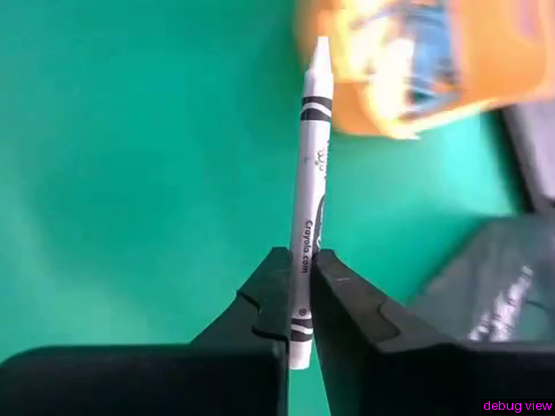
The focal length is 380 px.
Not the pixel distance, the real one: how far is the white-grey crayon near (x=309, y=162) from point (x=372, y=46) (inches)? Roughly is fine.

10 inches

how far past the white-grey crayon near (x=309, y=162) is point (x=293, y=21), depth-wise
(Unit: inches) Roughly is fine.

8 inches

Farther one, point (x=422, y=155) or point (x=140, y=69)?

Point (x=422, y=155)

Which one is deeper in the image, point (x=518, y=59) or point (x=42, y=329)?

Point (x=518, y=59)

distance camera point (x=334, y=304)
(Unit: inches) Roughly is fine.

3 inches

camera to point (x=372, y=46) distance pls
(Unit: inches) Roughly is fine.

13 inches

